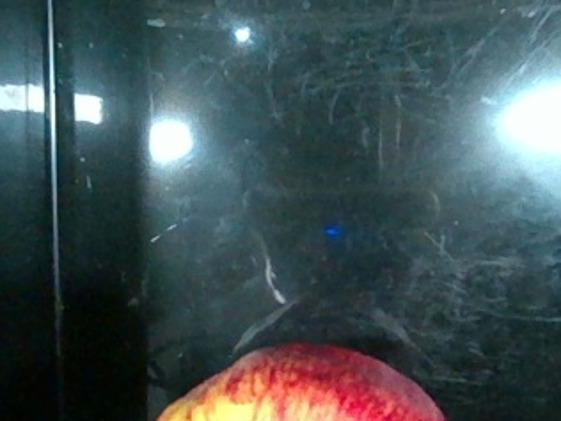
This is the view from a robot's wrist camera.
If you measured straight from the spot at (464,112) to the spot at (528,61) with a ruler, what would you get in centimeters? No need to be exact. Format: JSON

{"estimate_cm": 2}

If you measured straight from the spot at (437,228) to the spot at (110,63) with a ruler, what would you get in centimeters? No need to be exact. Format: JSON

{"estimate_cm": 10}

If you measured straight from the spot at (6,265) to the spot at (515,416) with a ruler, what would you get in centimeters? No need to be exact. Format: JSON

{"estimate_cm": 14}

